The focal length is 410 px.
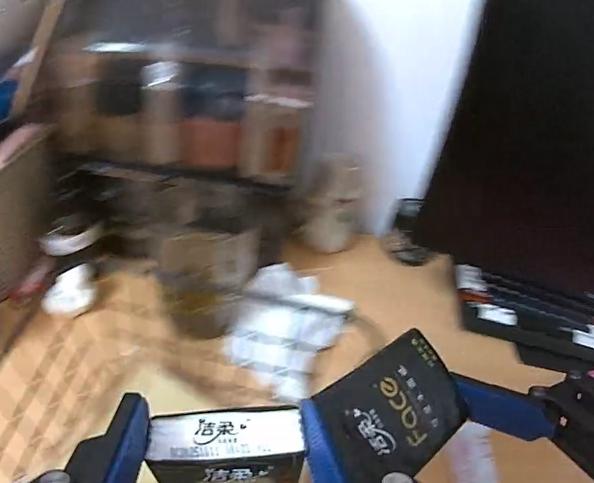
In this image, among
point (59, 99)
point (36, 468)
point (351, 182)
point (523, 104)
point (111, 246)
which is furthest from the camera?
point (351, 182)

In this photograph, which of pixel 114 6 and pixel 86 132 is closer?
pixel 114 6

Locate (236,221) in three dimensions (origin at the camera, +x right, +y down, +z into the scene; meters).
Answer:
(-0.058, -0.019, 0.390)

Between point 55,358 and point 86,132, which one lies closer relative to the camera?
point 55,358

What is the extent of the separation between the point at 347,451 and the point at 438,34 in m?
0.46

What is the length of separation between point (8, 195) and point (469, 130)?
403mm

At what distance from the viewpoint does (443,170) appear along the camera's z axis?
338 millimetres

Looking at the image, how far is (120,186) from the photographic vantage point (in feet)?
1.21

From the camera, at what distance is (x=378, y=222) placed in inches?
21.76

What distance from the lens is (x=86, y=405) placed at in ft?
0.92

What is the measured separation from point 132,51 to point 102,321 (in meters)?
0.25

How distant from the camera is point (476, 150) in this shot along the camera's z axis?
323 mm

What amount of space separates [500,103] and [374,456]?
29.1 cm

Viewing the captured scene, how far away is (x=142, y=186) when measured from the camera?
0.37m

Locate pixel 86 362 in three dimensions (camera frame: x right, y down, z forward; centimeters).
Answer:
(-18.3, 10.4, 31.2)

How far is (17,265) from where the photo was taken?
1.111ft

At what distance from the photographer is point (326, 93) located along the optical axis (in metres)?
0.46

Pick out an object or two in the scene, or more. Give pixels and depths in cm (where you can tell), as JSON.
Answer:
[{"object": "dark monitor", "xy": [579, 122]}, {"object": "crumpled white tissue", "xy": [287, 337], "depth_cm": 34.8}, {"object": "black tissue pack", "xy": [227, 460], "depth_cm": 10.3}, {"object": "black wire basket", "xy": [67, 377]}]
